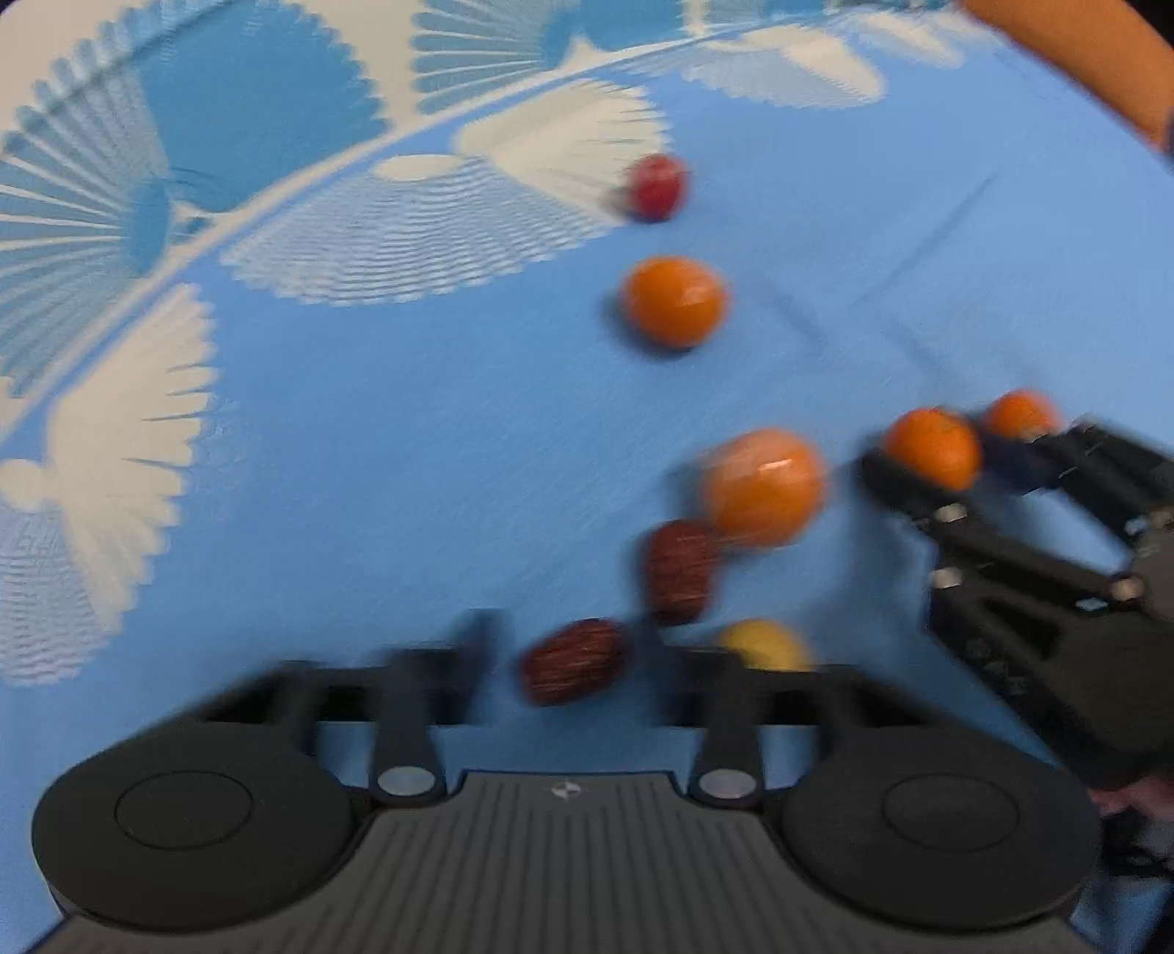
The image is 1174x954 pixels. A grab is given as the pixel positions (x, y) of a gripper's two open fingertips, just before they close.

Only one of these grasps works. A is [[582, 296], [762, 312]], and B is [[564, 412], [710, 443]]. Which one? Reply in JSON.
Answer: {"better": "A", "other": "misses"}

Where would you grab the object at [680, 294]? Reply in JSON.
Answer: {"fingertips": [[605, 316], [740, 318]]}

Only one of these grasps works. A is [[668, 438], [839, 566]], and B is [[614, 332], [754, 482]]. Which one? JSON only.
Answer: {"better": "A", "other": "finger_hits_object"}

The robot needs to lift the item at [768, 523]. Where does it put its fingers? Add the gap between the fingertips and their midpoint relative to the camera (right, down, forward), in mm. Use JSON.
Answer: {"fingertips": [[653, 432], [840, 592]], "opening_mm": 80, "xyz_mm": [55, 6, 166]}

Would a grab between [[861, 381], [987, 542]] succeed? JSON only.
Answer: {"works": true}

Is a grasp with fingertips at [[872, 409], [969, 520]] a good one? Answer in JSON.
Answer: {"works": true}

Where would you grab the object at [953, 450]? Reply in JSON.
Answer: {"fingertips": [[858, 398], [958, 549]]}

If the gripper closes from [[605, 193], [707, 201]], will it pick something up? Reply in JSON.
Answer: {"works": true}

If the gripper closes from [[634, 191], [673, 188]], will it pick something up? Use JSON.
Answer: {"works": false, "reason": "too_narrow"}

